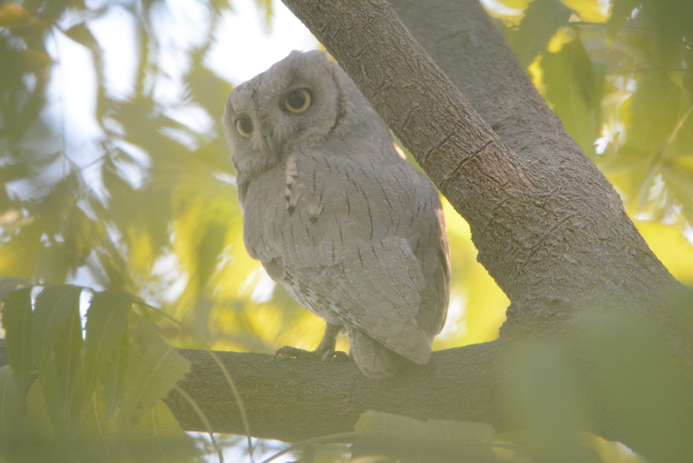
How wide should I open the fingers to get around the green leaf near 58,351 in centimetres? 2.0 cm
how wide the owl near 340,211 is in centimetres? 11.2 cm
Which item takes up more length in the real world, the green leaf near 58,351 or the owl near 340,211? The owl
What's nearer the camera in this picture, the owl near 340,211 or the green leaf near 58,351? The green leaf
